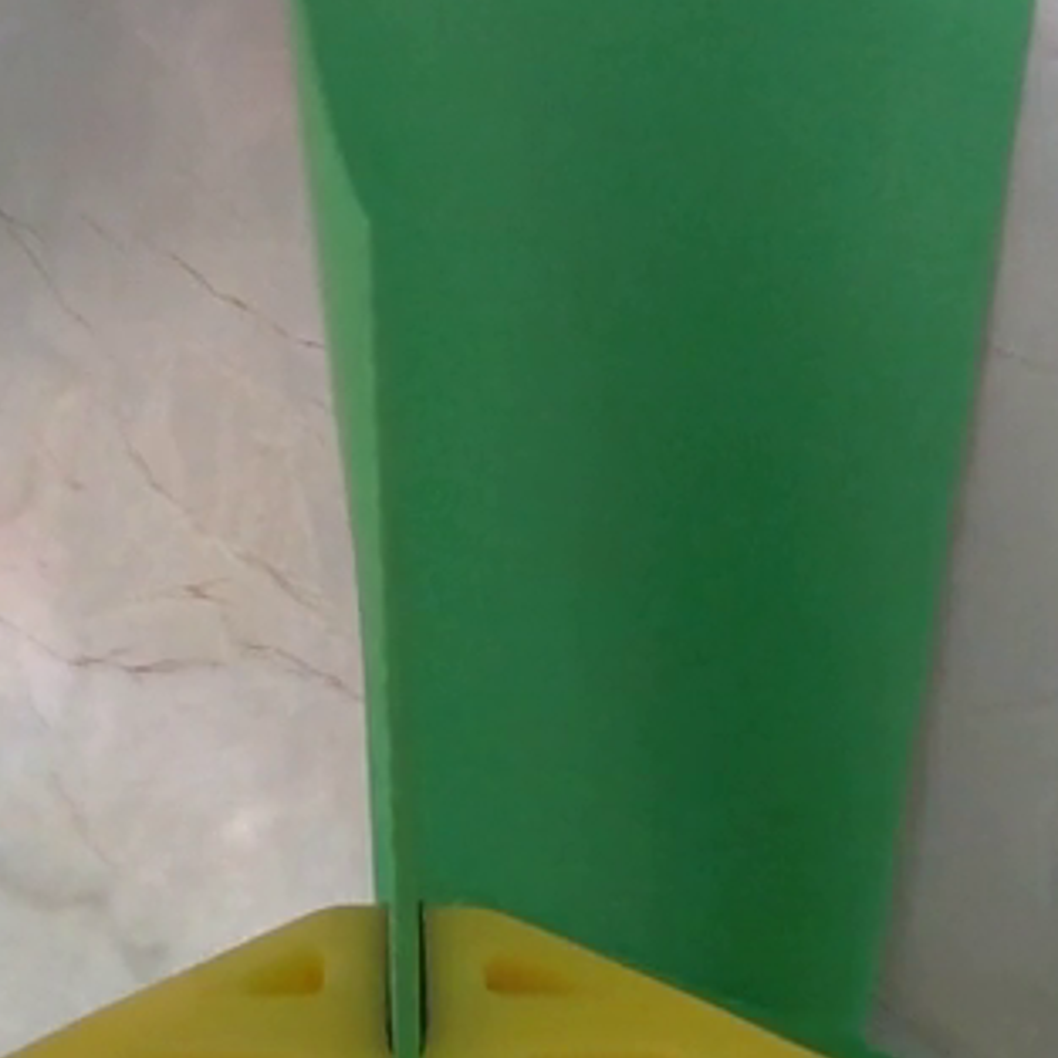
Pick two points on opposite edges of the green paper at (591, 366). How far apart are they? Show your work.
Actual size ~ 6.6 cm
Edges: (338, 392), (980, 327)
Size in pixels = sqrt((980 - 338)**2 + (392 - 327)**2) = 645 px
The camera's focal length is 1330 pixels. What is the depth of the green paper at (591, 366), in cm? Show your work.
Depth = focal length * actual size / size in pixels = 1330 * 6.6 / 645 = 13.6 cm
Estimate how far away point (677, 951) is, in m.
0.115
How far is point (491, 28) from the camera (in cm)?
15.0
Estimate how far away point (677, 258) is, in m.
0.131
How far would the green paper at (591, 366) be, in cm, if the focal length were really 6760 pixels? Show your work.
Depth = focal length * actual size / size in pixels = 6760 * 6.6 / 645 = 69.2 cm
